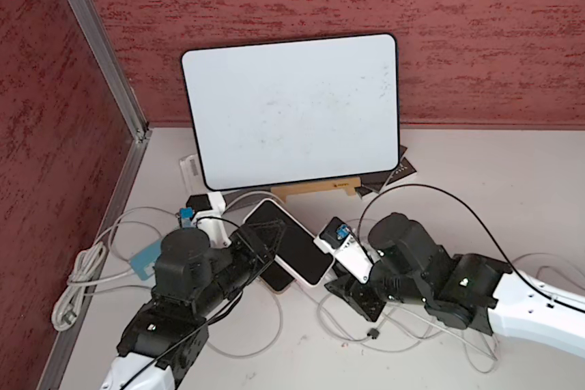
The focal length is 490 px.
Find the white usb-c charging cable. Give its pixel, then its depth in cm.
(279, 307), 93.5 cm
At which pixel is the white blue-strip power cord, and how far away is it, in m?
(91, 256), 0.999 m
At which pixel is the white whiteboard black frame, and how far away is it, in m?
(279, 110), 0.992 m
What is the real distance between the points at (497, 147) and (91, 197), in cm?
94.1
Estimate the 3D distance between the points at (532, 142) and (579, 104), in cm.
14.5
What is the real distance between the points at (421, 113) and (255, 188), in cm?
47.0
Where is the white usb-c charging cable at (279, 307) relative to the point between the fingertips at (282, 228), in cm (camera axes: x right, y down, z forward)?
-2.8, 16.8, 15.8
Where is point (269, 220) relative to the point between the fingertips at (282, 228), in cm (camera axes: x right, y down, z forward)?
-1.8, -1.3, -1.4
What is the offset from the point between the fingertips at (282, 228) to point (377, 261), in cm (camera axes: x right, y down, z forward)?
14.6, 3.7, -8.5
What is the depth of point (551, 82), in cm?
117.1
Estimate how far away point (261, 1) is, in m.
1.00
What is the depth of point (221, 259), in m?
0.67
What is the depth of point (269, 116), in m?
0.99
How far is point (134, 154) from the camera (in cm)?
124.2
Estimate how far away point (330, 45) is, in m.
0.95
